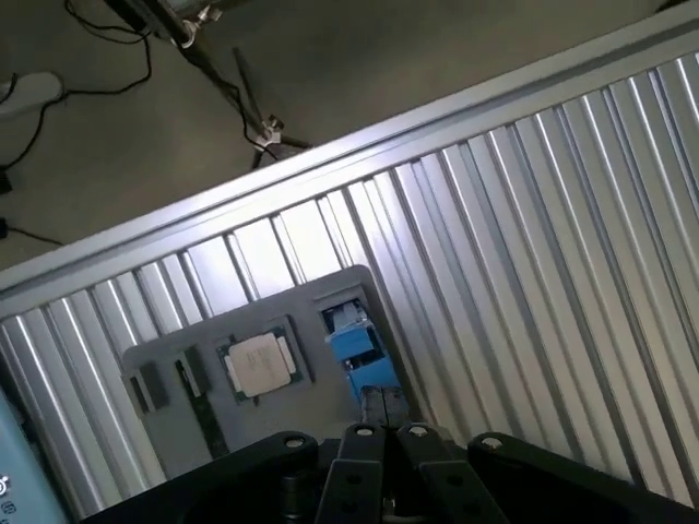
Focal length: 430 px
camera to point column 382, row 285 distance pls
approx. 34.1 centimetres
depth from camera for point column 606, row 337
approx. 34.3 centimetres
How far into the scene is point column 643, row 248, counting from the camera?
approx. 34.1 centimetres
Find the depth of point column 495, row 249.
approx. 34.0 centimetres
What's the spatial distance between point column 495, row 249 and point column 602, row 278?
approx. 9.0 centimetres
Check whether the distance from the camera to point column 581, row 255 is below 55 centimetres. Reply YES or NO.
YES
